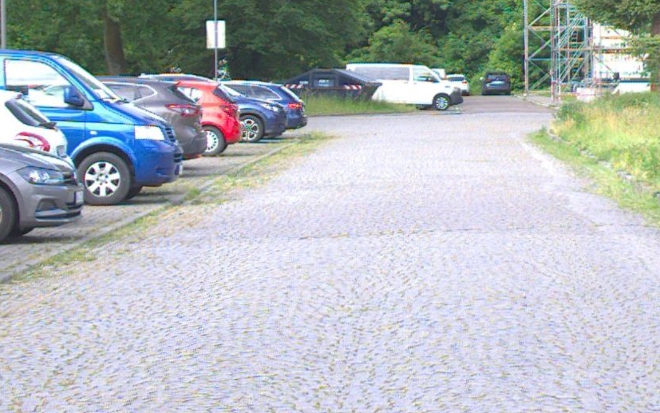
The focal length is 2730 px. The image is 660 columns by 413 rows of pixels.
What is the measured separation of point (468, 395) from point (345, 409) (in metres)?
0.78

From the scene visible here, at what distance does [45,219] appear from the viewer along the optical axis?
2616 centimetres

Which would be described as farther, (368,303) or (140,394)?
(368,303)

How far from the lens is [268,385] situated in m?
13.4

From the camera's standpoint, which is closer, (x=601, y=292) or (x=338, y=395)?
(x=338, y=395)

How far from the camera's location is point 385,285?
63.7ft

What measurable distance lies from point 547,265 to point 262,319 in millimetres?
4999

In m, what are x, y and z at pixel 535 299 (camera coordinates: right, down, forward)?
(1.36, 0.61, 18.06)

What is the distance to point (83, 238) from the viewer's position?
1057 inches

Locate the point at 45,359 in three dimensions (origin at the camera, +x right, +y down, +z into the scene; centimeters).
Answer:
(-157, 83, 1520)

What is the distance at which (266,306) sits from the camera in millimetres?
17904

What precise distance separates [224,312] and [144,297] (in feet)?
6.01

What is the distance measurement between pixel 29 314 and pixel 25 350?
2.62 meters

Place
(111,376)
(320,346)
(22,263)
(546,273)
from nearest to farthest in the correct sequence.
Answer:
1. (111,376)
2. (320,346)
3. (546,273)
4. (22,263)

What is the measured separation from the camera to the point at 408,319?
16.7m

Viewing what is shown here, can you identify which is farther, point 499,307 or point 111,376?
point 499,307

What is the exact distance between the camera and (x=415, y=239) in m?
24.9

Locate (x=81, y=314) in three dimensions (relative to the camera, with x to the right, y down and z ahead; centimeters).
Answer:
(-161, 70, 1795)

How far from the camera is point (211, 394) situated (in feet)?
43.0

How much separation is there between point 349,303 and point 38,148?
8.83 meters

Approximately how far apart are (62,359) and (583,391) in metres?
3.35

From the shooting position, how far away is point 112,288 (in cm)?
2010

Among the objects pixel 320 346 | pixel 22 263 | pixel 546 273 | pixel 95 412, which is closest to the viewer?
pixel 95 412
